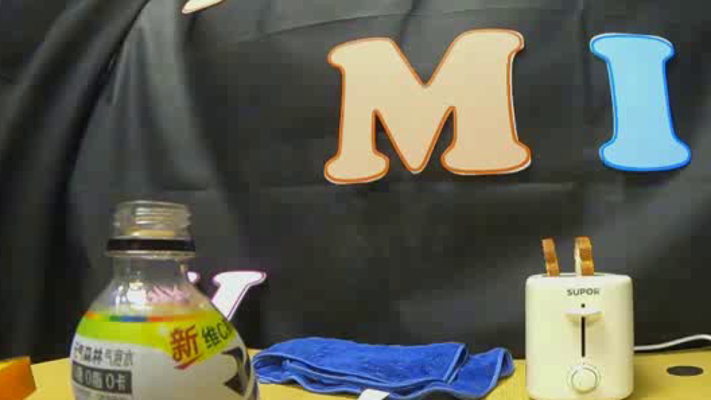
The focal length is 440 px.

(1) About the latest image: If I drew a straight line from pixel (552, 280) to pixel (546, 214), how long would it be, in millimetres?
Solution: about 278 mm
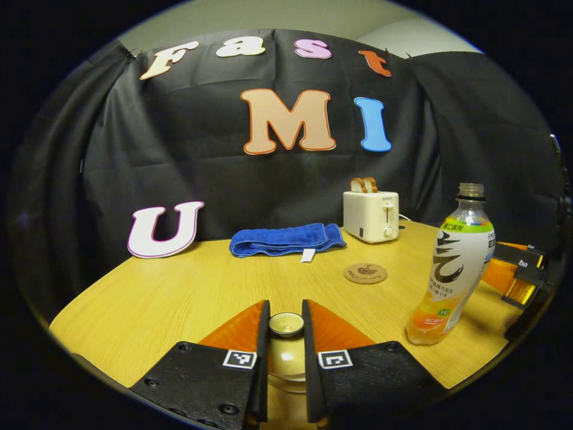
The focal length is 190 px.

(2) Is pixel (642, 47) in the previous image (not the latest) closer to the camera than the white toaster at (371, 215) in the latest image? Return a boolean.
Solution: false
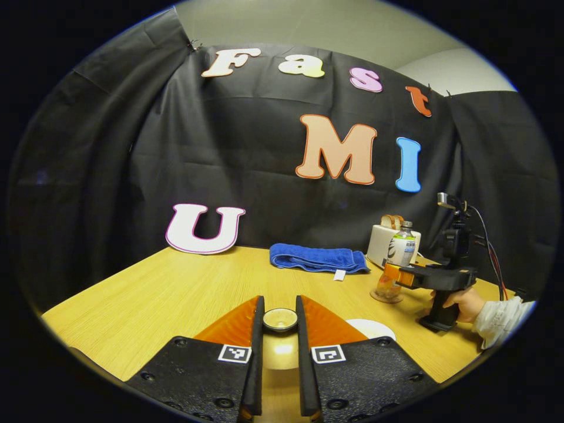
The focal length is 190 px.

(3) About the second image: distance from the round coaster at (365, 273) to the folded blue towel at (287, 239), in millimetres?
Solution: about 278 mm
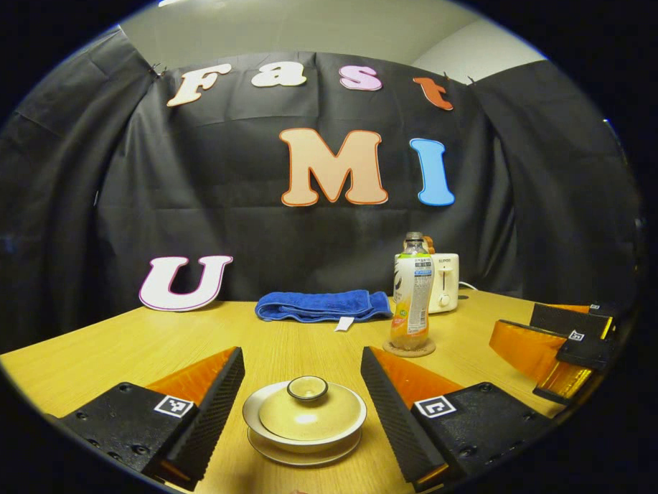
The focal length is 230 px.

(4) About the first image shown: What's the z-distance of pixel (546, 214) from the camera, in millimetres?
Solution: about 676 mm
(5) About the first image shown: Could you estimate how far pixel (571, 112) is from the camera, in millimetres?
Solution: about 673 mm
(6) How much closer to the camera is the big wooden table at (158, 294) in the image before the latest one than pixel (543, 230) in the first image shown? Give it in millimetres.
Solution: 400 mm
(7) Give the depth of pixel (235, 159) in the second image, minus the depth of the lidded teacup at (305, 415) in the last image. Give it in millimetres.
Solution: 585 mm
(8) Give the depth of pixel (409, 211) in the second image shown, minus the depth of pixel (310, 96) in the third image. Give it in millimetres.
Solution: 110 mm
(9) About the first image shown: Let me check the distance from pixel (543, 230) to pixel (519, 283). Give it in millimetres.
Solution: about 111 mm
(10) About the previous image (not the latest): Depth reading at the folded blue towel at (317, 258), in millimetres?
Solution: about 609 mm
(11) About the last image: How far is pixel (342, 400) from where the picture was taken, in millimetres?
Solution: about 126 mm
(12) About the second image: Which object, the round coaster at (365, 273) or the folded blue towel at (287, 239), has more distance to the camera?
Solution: the folded blue towel
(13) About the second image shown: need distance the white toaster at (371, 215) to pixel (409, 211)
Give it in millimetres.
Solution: about 460 mm
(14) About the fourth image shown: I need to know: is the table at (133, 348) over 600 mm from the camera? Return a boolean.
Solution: false
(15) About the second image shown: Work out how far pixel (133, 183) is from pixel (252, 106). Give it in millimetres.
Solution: about 617 mm
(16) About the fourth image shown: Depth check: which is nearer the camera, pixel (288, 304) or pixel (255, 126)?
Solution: pixel (288, 304)
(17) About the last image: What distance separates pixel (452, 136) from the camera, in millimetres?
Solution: about 791 mm
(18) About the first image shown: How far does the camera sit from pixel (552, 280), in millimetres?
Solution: about 429 mm
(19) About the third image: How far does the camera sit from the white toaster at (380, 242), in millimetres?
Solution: about 649 mm
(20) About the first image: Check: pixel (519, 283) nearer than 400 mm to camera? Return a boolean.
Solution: false
